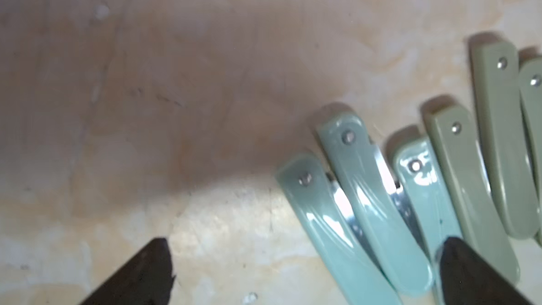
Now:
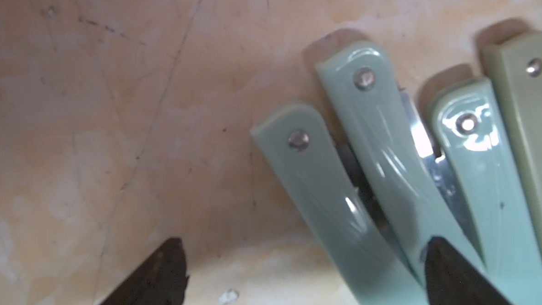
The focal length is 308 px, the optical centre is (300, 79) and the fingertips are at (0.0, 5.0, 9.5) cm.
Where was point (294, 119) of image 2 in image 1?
[302, 164]
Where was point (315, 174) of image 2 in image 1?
[316, 203]
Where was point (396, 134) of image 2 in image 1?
[370, 173]
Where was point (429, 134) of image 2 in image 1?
[391, 173]
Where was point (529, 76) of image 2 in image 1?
[453, 134]
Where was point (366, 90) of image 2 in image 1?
[349, 144]
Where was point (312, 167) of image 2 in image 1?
[314, 197]
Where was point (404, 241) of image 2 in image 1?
[377, 250]
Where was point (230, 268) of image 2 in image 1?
[252, 276]
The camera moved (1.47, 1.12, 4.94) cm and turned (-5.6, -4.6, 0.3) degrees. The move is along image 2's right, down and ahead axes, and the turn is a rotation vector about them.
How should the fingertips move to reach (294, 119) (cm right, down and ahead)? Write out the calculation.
Match in image 1: (302, 164)
Lens distortion: small
Corrected for the turn = (302, 164) rotated by (5.6, 4.6, -0.3) degrees = (327, 133)
Parallax in x = 327 - 294 = 33 px
Pixels from centre = 327 - 300 = 27 px
Depth = (focal length * move right - pixels from centre * move ahead) / parallax = (308 * 1.47 - 27 * 4.94) / 33 = (452.76 - 133.38) / 33 = 319.38 / 33 = 9.7 cm
Right of the camera = (x - centre x) * depth / focal length = (294 - 300) * 9.7 / 308 = -0.2 cm
Down from the camera = (y - centre y) * depth / focal length = (119 - 79) * 9.7 / 308 = 1.3 cm
Offset = (right, down, depth) - fingertips = (-0.2, 1.3, 9.7) - (0.0, 5.0, 9.5) = (-0.2, -3.7, 0.2) cm
Would the fingertips close on that exact spot? no
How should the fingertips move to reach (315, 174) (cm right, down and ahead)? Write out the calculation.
Match in image 1: (316, 203)
Lens distortion: small
Corrected for the turn = (316, 203) rotated by (5.6, 4.6, -0.3) degrees = (341, 170)
Parallax in x = 341 - 315 = 26 px
Pixels from centre = 341 - 300 = 41 px
Depth = (focal length * move right - pixels from centre * move ahead) / parallax = (308 * 1.47 - 41 * 4.94) / 26 = (452.76 - 202.54) / 26 = 250.22 / 26 = 9.6 cm
Right of the camera: about 0.5 cm
Down from the camera: about 2.8 cm
Offset = (right, down, depth) - fingertips = (0.5, 2.8, 9.6) - (0.0, 5.0, 9.5) = (0.5, -2.2, 0.1) cm
Would the fingertips close on that exact spot? no
